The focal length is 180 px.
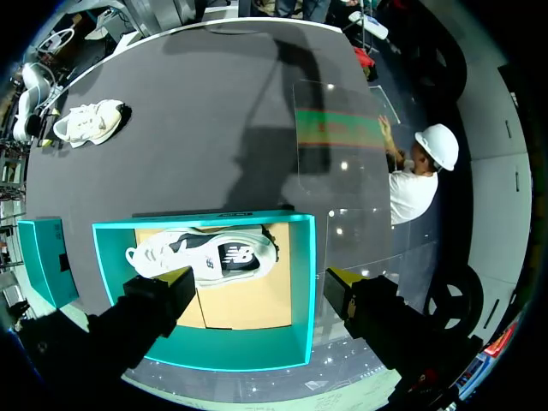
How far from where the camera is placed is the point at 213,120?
35.7 centimetres

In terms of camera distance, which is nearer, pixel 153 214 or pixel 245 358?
pixel 245 358

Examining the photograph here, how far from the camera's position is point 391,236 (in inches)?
16.03

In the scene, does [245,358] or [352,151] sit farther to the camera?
[352,151]

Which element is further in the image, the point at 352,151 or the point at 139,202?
the point at 352,151

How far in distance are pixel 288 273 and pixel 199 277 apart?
7.70 inches

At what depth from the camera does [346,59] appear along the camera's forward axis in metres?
0.386

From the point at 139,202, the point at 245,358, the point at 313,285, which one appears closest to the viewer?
the point at 313,285

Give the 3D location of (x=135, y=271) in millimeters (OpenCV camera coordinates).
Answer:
(-308, 156, 319)

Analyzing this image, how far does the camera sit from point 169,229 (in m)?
0.295

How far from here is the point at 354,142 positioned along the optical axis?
0.389 metres

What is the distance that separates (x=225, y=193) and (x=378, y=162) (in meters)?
0.385

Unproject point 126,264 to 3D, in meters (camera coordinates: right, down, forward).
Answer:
(-0.310, 0.129, 0.291)

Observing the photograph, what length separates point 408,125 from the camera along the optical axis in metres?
1.308

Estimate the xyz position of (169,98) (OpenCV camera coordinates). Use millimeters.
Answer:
(-242, -265, 343)

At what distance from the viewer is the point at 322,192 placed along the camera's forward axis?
38.2 centimetres

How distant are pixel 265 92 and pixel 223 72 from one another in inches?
4.99

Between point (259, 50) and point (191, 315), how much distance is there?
70.6 cm

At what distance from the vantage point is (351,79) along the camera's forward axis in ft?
1.271

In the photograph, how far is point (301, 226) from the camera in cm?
28.1

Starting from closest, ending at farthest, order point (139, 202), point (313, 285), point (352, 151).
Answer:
point (313, 285)
point (139, 202)
point (352, 151)

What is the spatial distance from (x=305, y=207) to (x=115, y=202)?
464 millimetres

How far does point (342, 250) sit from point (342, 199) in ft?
0.388
